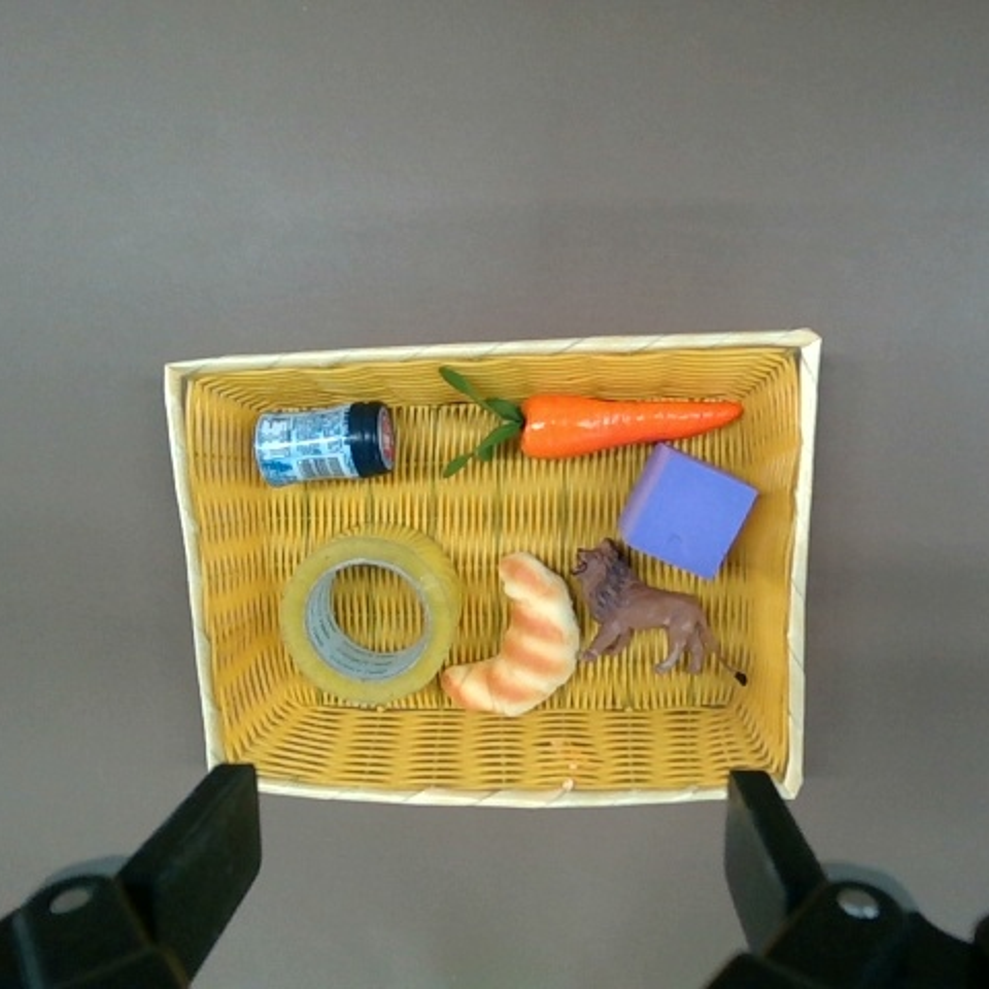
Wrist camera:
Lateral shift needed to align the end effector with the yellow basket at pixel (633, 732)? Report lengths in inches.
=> Right 3 in
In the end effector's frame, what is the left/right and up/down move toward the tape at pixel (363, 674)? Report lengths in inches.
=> Left 4 in, then down 4 in
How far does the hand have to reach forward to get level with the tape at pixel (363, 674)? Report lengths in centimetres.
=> 35 cm
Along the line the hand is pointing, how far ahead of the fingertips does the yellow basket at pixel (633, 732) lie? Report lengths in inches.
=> 15 in
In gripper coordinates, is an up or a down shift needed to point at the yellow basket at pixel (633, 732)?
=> Down
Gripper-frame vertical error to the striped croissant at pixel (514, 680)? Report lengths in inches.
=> Down 4 in
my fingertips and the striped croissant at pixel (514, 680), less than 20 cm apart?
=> Nope
